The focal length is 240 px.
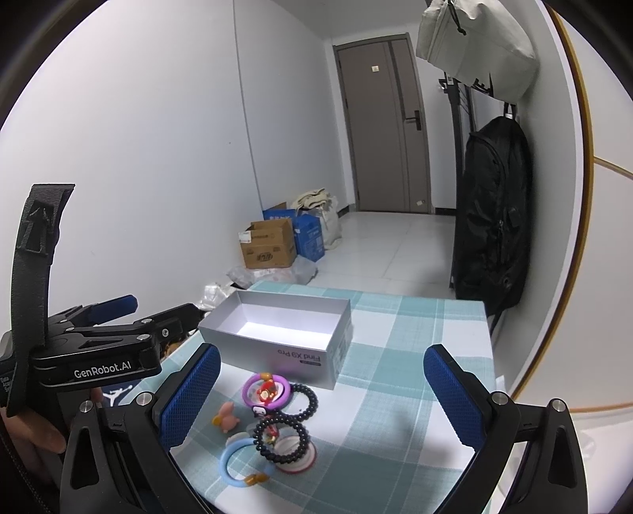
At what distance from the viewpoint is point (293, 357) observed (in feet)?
0.79

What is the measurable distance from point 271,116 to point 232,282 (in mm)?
1130

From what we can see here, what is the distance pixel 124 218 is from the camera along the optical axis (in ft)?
2.35

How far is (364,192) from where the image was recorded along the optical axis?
2.55 meters

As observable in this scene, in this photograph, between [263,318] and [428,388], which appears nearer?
[428,388]

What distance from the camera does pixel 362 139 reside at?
2.26 m

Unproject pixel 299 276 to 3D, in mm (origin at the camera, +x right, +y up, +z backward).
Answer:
(-124, -8, -1278)

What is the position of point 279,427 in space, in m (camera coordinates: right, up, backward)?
(-0.045, -0.155, -0.210)

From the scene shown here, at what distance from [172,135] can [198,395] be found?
118.9 cm

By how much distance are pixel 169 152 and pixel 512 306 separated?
134.5 cm

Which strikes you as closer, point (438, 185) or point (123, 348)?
point (123, 348)

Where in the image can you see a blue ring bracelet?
(239,467)

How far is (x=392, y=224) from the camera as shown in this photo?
2118 mm

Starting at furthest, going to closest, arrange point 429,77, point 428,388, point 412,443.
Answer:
point 429,77, point 428,388, point 412,443

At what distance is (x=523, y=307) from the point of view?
392 mm

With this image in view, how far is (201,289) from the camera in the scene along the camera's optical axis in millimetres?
1121

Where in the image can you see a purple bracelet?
(266, 390)

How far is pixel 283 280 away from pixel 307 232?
0.39 meters

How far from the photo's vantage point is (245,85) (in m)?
1.10
